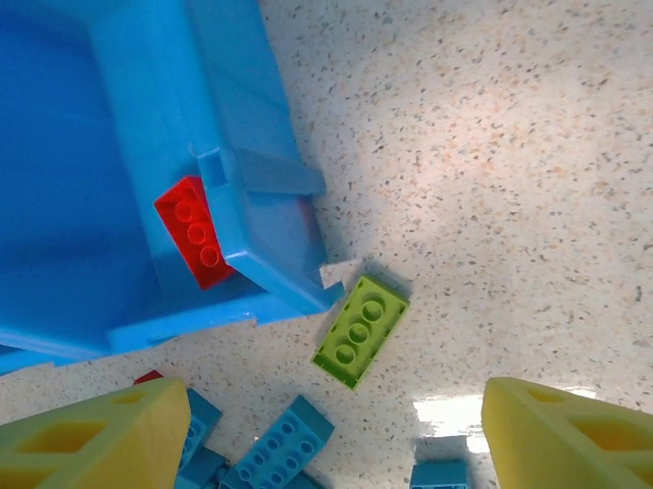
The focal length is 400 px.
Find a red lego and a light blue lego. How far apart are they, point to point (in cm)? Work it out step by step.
Red lego: pixel (182, 208), depth ~ 24.6 cm
Light blue lego: pixel (436, 474), depth ~ 22.7 cm
Difference in the image plane ~ 21.7 cm
Depth difference = 24.6 - 22.7 = 1.9 cm
Straight-line distance = sqrt(difference in the image plane**2 + depth difference**2) = sqrt(21.7**2 + 1.9**2) = 21.8 cm
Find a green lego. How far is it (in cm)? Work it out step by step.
Position in the image: (372, 310)
Edge pixels: (338, 317), (381, 346)
Size in pixels = sqrt((381 - 338)**2 + (346 - 317)**2) = 52 px
Physical size ~ 3.1 cm
Distance from the camera = focal length * physical size / size in pixels = 400 * 3.1 / 52 = 23.8 cm
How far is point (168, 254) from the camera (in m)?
0.278
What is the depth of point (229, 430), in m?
0.285
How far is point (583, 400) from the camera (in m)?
0.075
